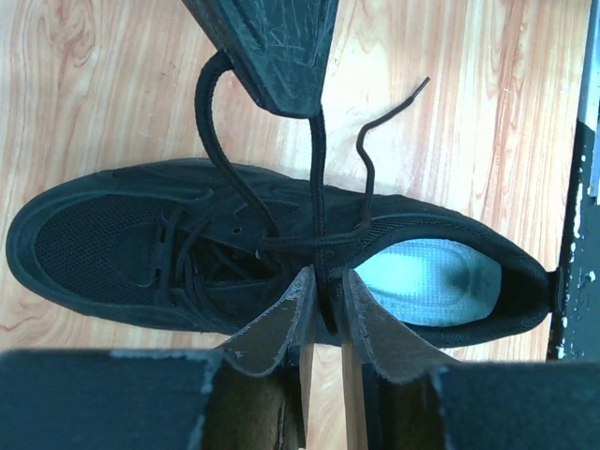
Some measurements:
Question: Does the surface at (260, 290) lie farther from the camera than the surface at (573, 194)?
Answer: no

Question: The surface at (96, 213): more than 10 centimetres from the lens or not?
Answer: yes

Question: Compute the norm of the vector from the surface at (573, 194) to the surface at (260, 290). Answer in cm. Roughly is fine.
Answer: 27 centimetres

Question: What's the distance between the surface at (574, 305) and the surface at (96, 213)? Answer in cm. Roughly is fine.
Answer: 33 centimetres

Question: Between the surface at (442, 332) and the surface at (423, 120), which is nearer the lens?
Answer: the surface at (442, 332)

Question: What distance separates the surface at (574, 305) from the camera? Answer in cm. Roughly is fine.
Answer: 30 centimetres

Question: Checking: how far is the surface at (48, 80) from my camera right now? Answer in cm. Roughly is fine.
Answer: 27 centimetres

